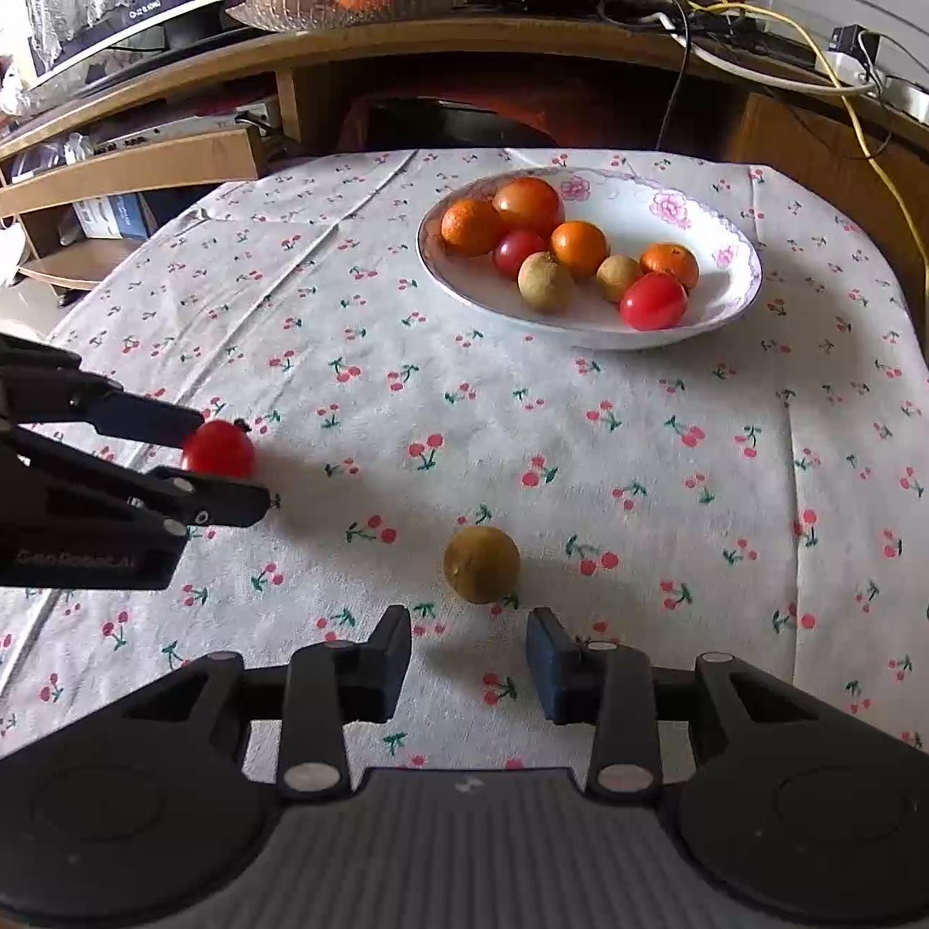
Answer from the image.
- Determine the physical width of the longan at (482,565). (Unit: inches)
- About 0.9 inches
- What's the depth of the longan at (482,565) in this frame in inches?
- About 6.1 inches
